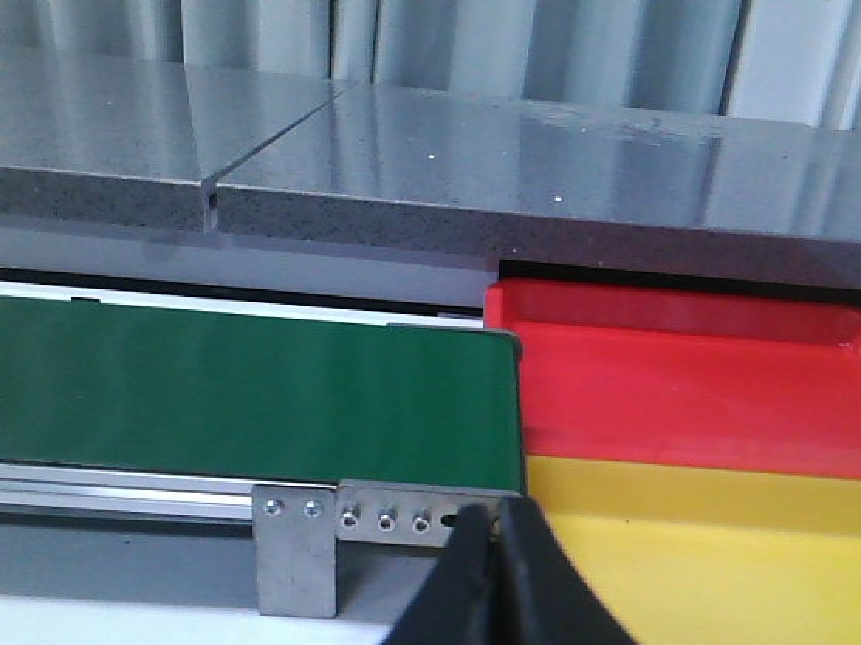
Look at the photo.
From the fingertips, how far forward (along the gripper axis) is the yellow tray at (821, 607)?
A) 0.199 m
B) 0.106 m
A

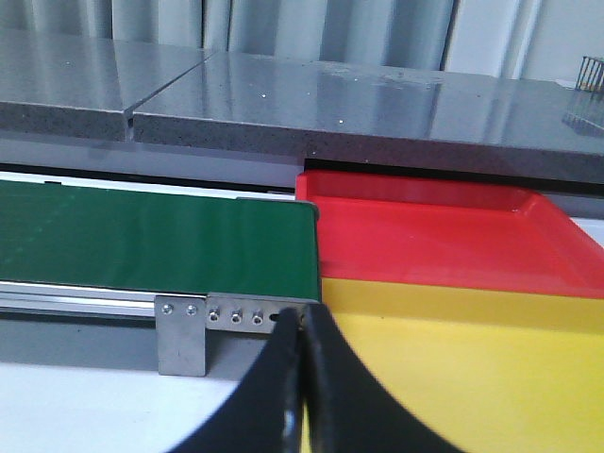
From the fingertips, how far forward (along the gripper axis) is the yellow tray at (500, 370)?
A) 0.199 m
B) 0.436 m
C) 0.295 m
A

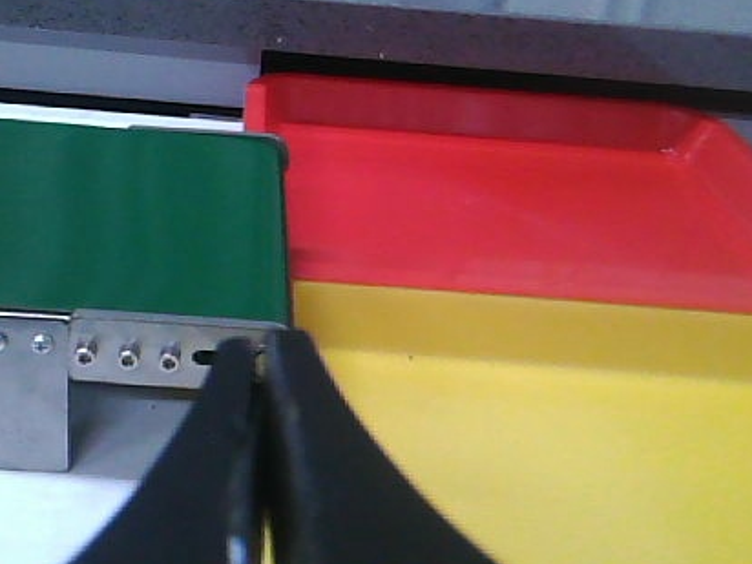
From the fingertips, how far forward (along the gripper axis) is the yellow tray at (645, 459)?
A) 0.131 m
B) 0.200 m
B

